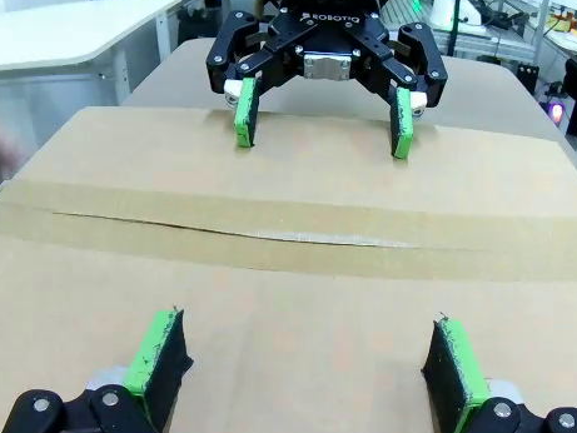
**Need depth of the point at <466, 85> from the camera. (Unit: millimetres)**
623 mm.

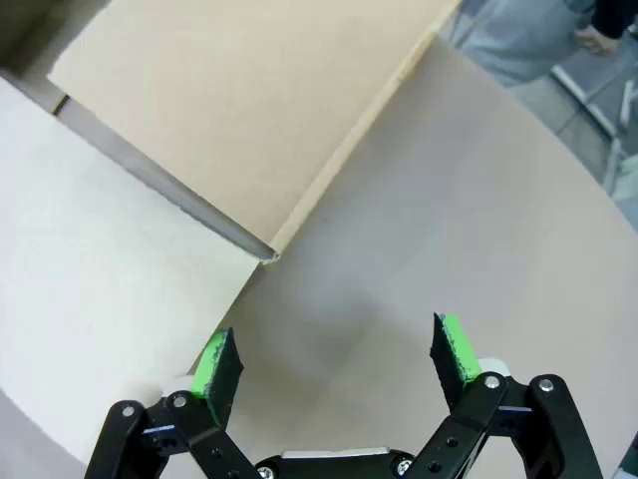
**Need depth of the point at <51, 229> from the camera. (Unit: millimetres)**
130 mm.

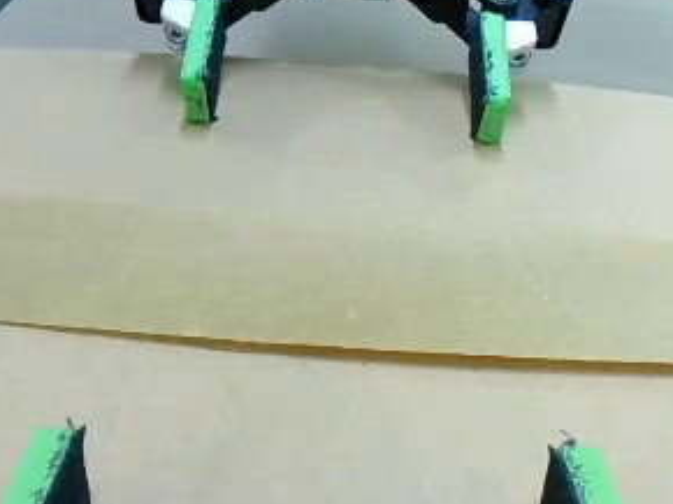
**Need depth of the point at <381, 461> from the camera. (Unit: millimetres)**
159 mm.

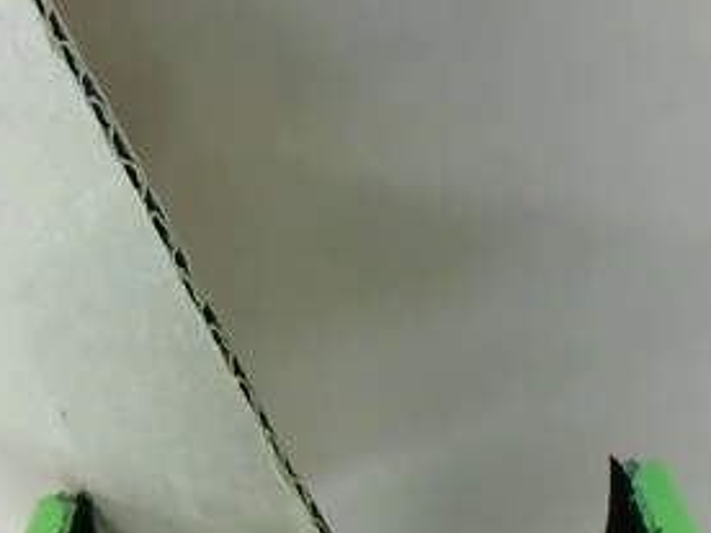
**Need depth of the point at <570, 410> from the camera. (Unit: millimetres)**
314 mm.

